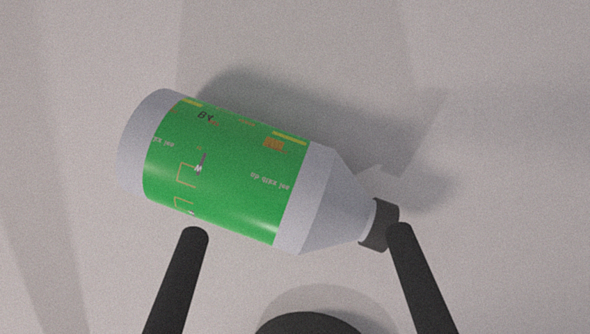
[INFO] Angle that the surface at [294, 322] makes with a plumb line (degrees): 0 degrees
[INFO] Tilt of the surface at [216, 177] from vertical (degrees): 75 degrees
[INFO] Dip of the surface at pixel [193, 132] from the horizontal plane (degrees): 45 degrees
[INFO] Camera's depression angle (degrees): 70 degrees
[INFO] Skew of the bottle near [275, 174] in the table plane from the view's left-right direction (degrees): 19 degrees
